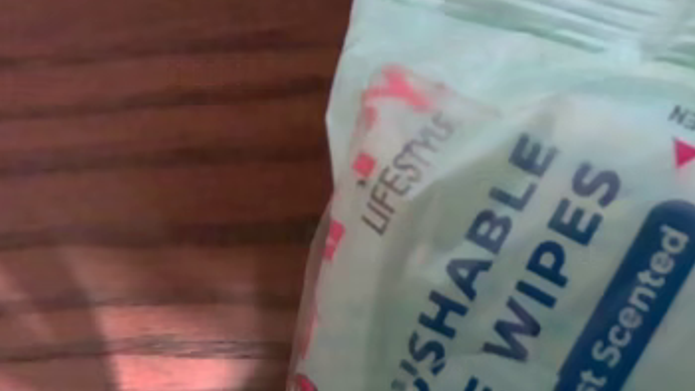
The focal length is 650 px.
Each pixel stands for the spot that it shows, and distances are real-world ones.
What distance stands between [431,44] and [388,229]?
0.112 ft

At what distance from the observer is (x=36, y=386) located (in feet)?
0.351

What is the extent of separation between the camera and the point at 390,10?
0.084 metres

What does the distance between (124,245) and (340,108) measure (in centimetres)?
3.9

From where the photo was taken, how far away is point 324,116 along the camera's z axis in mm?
90

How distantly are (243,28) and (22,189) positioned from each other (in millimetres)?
41

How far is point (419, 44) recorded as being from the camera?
0.082 metres

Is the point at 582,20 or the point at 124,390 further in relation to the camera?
the point at 124,390

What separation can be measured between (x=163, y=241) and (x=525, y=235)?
6.3 centimetres

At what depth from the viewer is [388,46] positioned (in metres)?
0.084

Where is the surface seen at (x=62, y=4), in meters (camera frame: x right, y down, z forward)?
(-0.038, -0.025, 0.090)

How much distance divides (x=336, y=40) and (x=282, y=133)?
0.049 ft

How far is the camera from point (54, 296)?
0.102m

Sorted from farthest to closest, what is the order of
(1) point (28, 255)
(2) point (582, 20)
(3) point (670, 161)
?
(1) point (28, 255)
(2) point (582, 20)
(3) point (670, 161)

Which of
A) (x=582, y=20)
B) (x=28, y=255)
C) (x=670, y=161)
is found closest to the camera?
(x=670, y=161)

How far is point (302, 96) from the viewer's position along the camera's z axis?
90 mm

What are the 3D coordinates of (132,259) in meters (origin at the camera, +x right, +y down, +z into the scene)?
(-0.032, 0.009, 0.099)

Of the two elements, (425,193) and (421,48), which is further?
(421,48)

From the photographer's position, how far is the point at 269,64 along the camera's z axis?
89 mm

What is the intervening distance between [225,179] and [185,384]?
35mm

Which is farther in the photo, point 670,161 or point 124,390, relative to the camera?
point 124,390

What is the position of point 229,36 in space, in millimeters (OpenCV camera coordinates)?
(-16, -21, 89)

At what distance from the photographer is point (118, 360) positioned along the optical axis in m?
0.104
